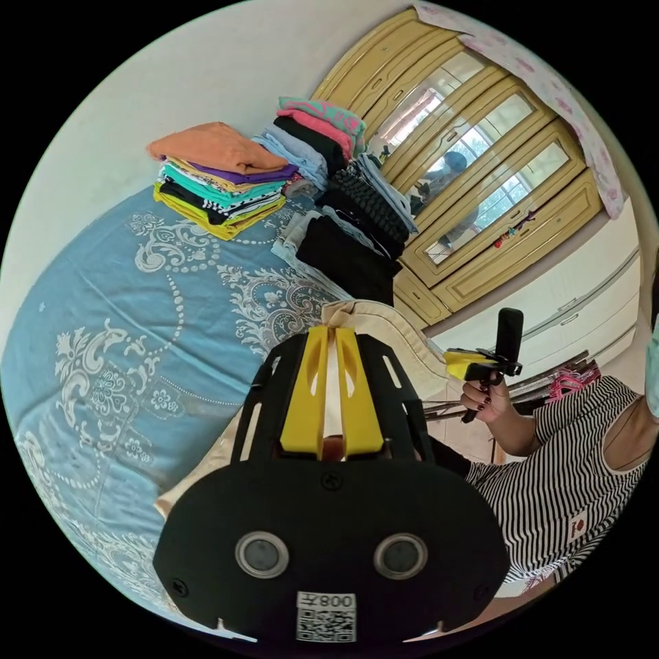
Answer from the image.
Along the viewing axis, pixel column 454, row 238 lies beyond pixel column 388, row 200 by 61.9 cm.
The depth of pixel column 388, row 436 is 6.4 cm.
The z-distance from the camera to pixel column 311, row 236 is 68.5 cm.
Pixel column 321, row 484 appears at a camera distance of 4.7 cm.
